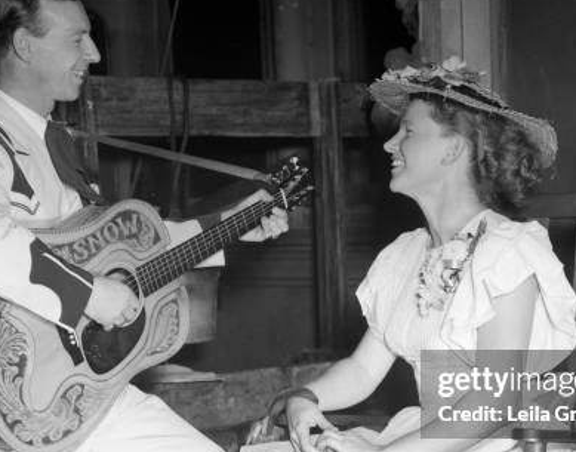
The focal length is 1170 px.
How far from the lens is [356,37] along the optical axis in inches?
245

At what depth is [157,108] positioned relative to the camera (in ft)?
14.3

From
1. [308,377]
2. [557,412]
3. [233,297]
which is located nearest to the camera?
[557,412]

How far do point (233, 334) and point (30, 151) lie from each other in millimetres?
3772

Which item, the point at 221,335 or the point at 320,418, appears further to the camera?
the point at 221,335

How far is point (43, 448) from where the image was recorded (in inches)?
121

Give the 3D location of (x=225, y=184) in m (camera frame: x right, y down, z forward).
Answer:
(-0.36, -0.24, 6.79)

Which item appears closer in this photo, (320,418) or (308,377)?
(320,418)

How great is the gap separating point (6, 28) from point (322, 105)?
171cm

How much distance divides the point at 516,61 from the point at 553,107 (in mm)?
259

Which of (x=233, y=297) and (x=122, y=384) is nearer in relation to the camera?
(x=122, y=384)

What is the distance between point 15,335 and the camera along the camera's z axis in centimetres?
304

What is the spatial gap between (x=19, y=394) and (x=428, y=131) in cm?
124

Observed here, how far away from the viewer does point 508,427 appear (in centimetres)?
270

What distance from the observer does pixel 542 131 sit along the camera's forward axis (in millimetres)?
2907

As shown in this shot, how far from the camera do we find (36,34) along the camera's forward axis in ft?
10.9

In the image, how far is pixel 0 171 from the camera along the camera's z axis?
10.1 feet

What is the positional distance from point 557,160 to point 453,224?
1.26 metres

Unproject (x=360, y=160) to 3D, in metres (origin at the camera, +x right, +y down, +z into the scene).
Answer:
(0.38, -0.34, 6.20)

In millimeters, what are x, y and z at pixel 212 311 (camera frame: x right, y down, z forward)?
(-247, 282, 3858)

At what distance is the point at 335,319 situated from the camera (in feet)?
16.0

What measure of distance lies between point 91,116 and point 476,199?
5.65ft

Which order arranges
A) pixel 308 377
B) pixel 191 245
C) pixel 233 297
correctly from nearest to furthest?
pixel 191 245 < pixel 308 377 < pixel 233 297
